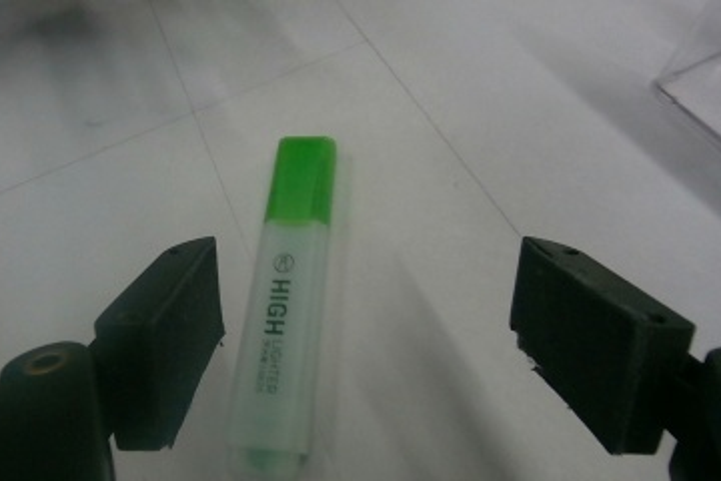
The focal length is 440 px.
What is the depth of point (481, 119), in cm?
18.3
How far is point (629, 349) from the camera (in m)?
0.067
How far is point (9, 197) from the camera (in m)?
0.196
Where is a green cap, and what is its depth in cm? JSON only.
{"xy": [303, 177], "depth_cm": 16.2}
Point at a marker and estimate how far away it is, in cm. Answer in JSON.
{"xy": [271, 421], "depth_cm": 12.3}
